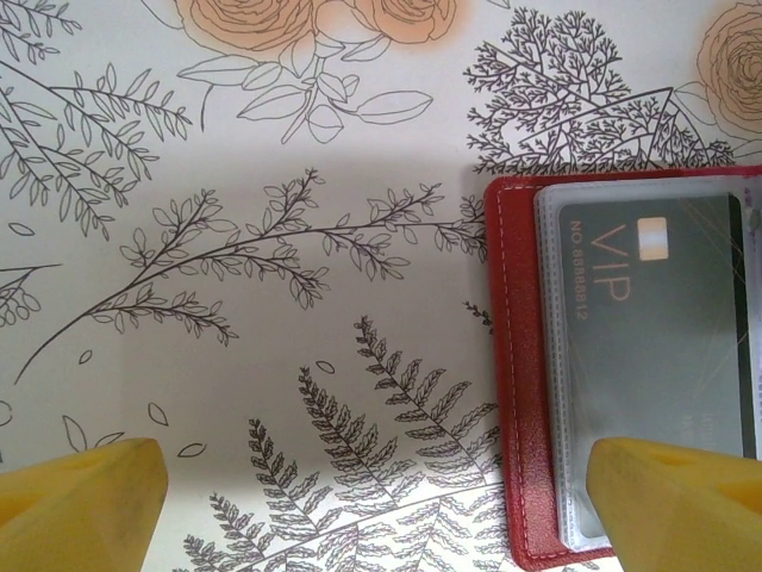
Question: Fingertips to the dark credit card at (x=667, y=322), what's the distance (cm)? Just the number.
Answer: 8.2

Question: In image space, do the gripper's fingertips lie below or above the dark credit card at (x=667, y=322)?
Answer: below

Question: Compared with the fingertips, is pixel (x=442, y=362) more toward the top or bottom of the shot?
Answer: top

